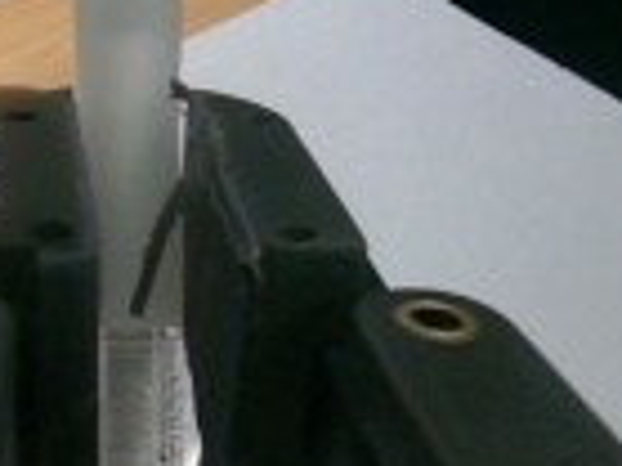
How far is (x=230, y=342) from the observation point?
8.7cm

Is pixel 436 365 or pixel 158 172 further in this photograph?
pixel 158 172

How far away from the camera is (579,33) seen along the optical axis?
1.138m

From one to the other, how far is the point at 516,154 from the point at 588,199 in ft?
0.118

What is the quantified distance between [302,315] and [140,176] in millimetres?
26

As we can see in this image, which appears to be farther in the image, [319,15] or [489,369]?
[319,15]

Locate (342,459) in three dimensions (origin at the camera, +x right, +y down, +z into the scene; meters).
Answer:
(0.002, 0.019, 0.085)

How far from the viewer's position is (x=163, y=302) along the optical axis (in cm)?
10.1

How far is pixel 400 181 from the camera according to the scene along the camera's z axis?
437mm

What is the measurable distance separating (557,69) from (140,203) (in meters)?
0.479

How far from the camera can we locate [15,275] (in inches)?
3.16

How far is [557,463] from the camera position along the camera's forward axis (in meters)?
0.069

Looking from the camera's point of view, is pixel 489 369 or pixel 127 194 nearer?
pixel 489 369

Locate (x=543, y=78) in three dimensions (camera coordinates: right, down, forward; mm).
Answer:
(113, -78, 542)

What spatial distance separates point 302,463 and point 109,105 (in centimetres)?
4.1

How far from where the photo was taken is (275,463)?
9.0 centimetres

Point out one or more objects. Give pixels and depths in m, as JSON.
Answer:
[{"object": "frosted translucent pen", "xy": [127, 69], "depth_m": 0.101}]

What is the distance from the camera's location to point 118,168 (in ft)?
0.328
